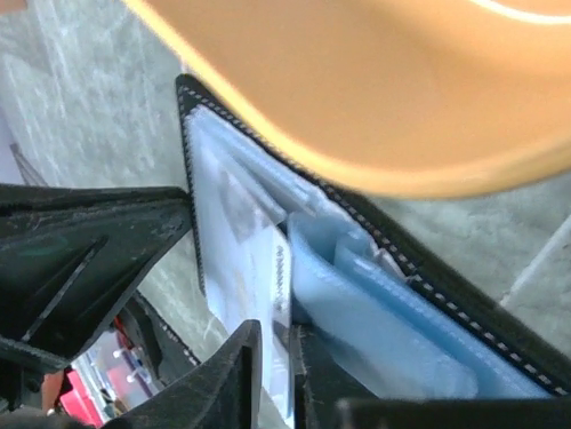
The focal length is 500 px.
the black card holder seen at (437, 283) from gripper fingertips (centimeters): 6.0
